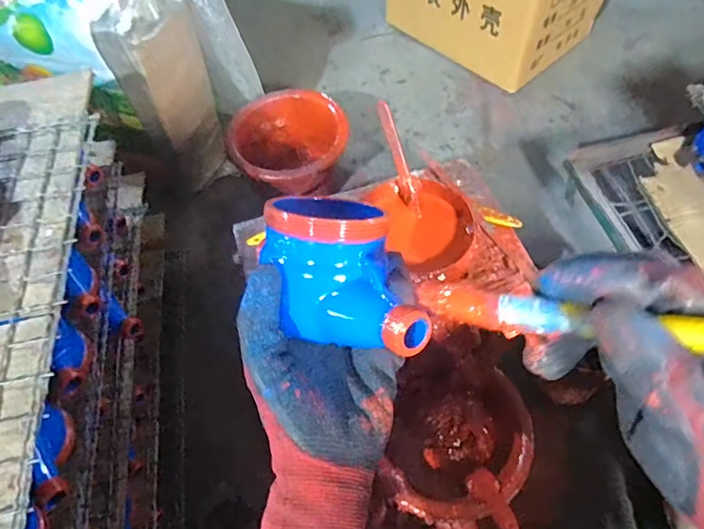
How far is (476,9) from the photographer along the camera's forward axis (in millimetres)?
1095

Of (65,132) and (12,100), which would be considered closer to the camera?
(65,132)

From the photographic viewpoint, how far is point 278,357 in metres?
0.28

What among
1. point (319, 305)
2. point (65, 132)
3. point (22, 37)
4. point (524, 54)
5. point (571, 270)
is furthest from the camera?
point (524, 54)

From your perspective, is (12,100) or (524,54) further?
(524,54)

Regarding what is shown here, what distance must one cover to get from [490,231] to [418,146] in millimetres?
438

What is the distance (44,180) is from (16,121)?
0.425 feet

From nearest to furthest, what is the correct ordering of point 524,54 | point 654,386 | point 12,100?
point 654,386 → point 12,100 → point 524,54

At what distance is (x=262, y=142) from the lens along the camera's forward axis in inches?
39.36

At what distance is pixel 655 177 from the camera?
89.4 cm

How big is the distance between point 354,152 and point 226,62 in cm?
32.2

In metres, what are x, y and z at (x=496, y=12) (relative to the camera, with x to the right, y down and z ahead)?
(0.298, -0.519, 1.061)

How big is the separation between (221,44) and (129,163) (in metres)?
0.28

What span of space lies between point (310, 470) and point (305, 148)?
87.6 centimetres

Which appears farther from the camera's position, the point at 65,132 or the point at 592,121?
the point at 592,121

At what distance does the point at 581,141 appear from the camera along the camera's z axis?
3.544 feet

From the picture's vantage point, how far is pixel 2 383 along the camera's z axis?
46.0 cm

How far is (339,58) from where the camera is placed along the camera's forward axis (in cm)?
127.9

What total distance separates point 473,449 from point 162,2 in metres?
0.78

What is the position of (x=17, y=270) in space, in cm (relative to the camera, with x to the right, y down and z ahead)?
(-34.3, 0.6, 52.8)

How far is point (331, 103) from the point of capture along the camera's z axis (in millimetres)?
968

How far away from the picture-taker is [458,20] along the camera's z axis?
1.15 m

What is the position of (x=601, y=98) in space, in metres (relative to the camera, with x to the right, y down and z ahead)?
(0.554, -0.368, 1.144)
